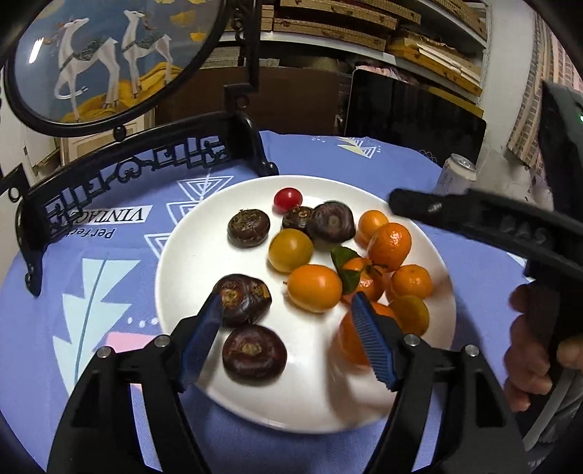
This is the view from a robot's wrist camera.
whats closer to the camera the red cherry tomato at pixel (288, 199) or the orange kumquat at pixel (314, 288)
orange kumquat

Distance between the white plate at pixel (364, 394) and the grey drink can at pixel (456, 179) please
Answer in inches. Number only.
13.3

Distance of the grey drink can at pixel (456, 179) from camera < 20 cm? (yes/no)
No

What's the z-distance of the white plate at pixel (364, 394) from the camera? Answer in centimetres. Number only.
11.7

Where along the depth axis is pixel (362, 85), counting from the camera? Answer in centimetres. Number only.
75.2

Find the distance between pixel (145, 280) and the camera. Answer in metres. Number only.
0.178

